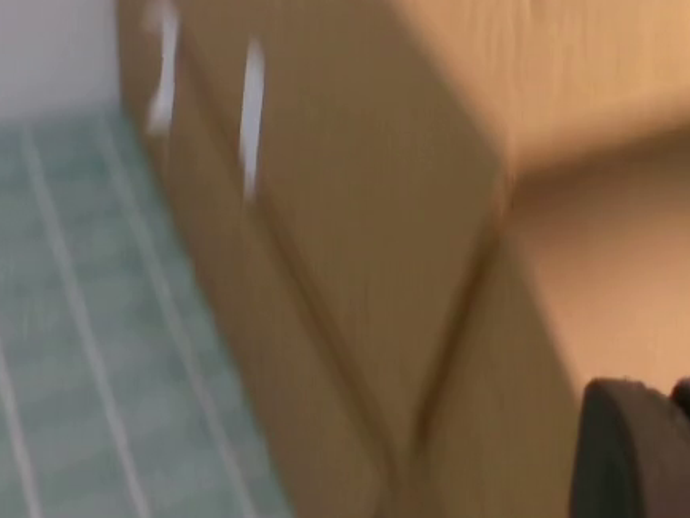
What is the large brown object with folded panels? A cardboard box.
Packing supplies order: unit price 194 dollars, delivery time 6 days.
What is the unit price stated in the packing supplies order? The stated unit price is 194 dollars.
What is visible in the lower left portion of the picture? It is a grey-green surface marked with pale lines.
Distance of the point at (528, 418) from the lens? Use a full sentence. The distance between the lens and the point at (528, 418) is 0.276 m.
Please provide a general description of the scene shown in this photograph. The blurry photograph shows a close, tilted view of a brown cardboard object with folded panels and a lighter tan interior. To its left lies a grey-green surface marked with pale lines, with a plain light area beyond it. A dark object intrudes at the lower right edge.
